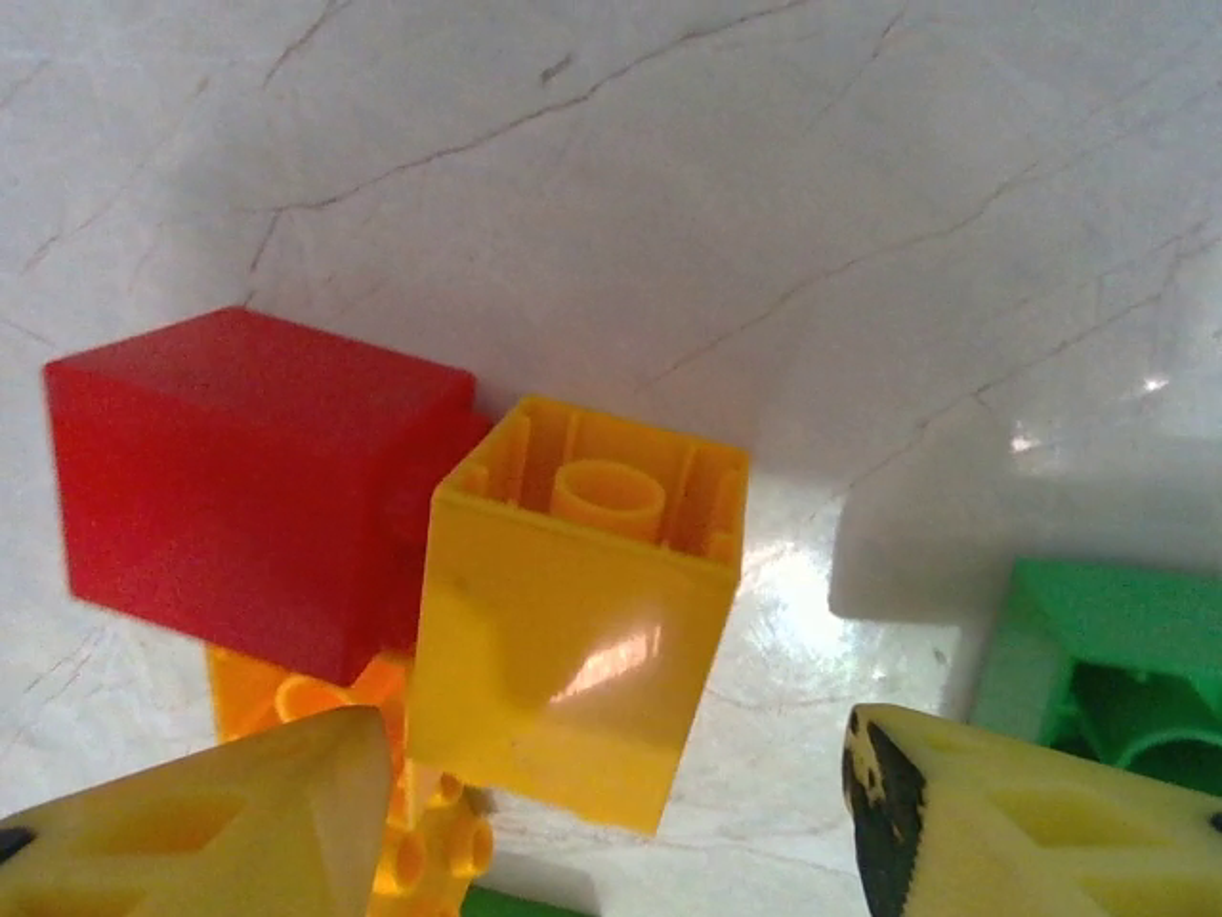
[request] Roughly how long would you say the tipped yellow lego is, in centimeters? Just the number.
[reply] 5.0
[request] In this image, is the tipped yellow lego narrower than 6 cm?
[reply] yes
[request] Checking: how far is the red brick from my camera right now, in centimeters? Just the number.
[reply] 8.1
